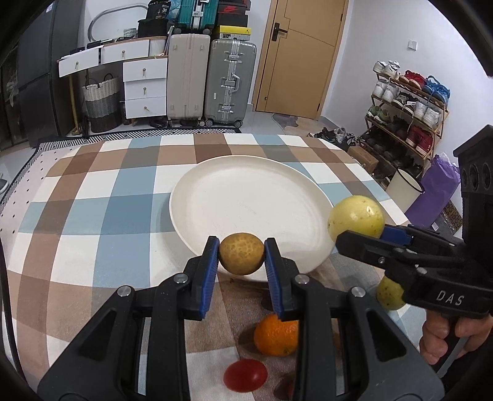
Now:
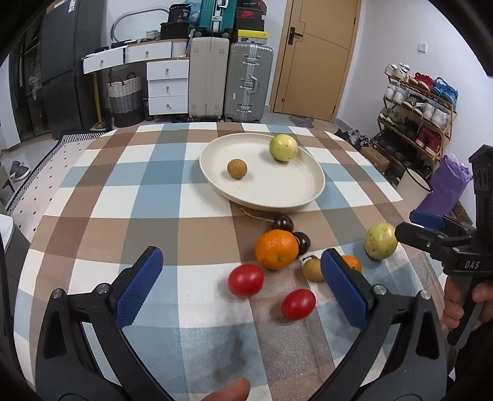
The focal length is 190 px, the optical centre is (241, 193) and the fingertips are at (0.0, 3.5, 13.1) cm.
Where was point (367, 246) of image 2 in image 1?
[381, 299]
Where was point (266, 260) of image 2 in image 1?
[266, 355]
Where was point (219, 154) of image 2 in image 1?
[196, 188]
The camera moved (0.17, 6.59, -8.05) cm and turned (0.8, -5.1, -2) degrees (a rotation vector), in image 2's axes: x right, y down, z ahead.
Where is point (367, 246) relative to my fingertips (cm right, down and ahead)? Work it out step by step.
In image 1: (381, 299)
Lens distortion: too large to triangulate
Depth by eye ≈ 23.1 cm
Right of the camera ≈ 19.0 cm
Down from the camera ≈ 8.0 cm
From the fingertips = (right, down, depth) - fingertips = (19.0, 8.0, 23.1) - (0.0, 3.5, 13.1) = (19.0, 4.5, 10.0) cm
Between the fingers? no
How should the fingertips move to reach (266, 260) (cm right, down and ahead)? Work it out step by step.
In image 1: (266, 355)
Lens distortion: too large to triangulate
Depth by eye ≈ 19.6 cm
Right of the camera ≈ 2.7 cm
Down from the camera ≈ 7.3 cm
From the fingertips = (right, down, depth) - fingertips = (2.7, 7.3, 19.6) - (0.0, 3.5, 13.1) = (2.7, 3.8, 6.5) cm
Between the fingers? no
